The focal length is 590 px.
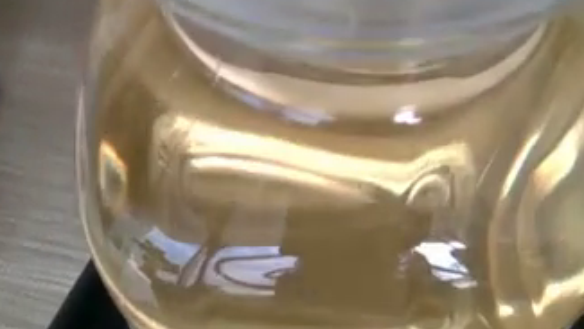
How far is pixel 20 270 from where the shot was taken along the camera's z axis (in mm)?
213

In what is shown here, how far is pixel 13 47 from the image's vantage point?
0.268m

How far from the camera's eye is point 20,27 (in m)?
0.275

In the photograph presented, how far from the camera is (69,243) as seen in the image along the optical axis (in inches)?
8.54

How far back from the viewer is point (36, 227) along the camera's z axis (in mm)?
222

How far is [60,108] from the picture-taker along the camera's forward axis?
0.820 feet

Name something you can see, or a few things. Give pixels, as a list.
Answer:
- bottle (363,211)
